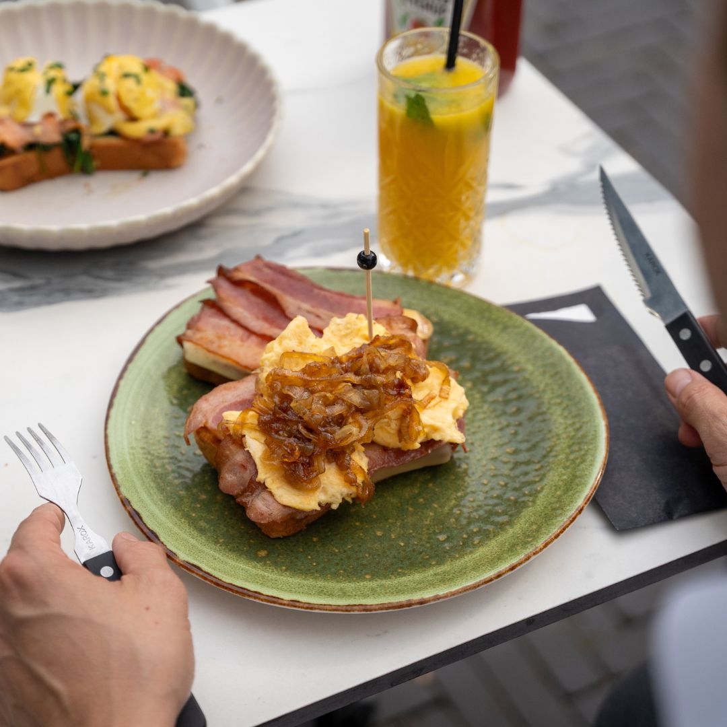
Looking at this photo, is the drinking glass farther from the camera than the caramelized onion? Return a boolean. True
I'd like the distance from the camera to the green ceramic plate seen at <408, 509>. 67.1 centimetres
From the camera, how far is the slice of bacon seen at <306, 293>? 75.0 centimetres
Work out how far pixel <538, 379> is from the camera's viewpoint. 73.2 centimetres
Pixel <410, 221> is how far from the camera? 82.0 centimetres
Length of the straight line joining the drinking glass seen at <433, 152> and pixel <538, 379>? 15.7 centimetres
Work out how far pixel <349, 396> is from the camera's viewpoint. 64.9 centimetres
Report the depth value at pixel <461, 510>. 66.9 centimetres
